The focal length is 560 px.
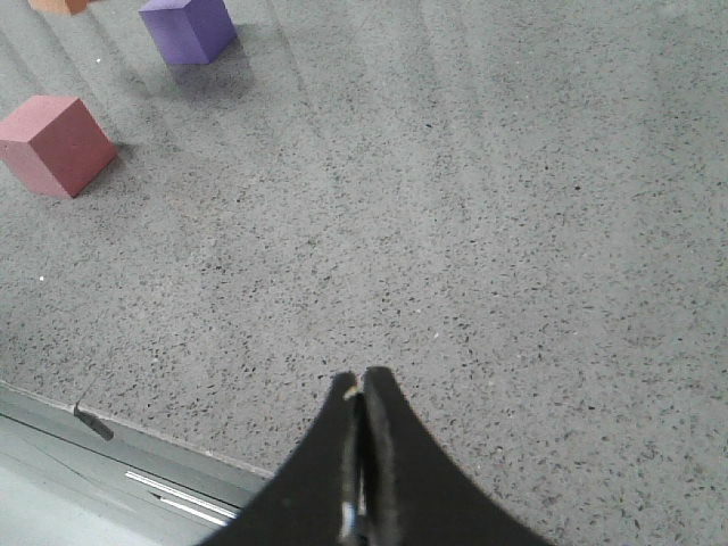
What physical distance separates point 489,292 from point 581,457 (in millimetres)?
97

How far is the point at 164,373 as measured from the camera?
32.2cm

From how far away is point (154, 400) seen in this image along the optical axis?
31.2cm

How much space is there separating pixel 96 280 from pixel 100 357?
0.239ft

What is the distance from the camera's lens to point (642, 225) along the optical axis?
1.019 ft

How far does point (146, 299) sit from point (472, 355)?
0.216 m

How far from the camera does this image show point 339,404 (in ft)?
0.315

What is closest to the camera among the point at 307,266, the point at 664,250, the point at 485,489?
the point at 485,489

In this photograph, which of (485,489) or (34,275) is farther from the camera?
(34,275)

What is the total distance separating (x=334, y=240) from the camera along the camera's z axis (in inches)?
14.25

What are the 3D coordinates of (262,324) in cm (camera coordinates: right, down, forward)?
(-5.8, 3.8, 33.0)

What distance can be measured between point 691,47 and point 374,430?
1.428ft

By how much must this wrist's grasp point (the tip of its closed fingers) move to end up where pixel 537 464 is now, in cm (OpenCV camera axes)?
(7.2, 5.5, 12.3)

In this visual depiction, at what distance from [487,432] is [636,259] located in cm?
12.5

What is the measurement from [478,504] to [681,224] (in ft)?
0.946

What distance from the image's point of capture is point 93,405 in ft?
1.049

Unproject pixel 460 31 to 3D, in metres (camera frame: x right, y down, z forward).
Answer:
(0.089, -0.204, 0.504)

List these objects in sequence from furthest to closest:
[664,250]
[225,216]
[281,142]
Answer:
[281,142]
[225,216]
[664,250]

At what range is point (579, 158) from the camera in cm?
35.8

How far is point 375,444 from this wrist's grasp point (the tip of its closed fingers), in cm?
3.0

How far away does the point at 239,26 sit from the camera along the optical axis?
2.067ft

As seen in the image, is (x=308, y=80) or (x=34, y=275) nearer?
(x=34, y=275)

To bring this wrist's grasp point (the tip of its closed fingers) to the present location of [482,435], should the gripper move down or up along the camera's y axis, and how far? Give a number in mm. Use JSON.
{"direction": "down", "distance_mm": 47}

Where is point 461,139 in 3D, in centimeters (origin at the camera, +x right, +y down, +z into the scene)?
(7.2, -8.6, 40.1)

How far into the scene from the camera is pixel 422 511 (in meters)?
0.067

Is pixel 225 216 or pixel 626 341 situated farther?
pixel 225 216

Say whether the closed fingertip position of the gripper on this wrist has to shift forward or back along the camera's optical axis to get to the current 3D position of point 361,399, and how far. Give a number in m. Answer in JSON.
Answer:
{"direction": "back", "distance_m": 0.018}
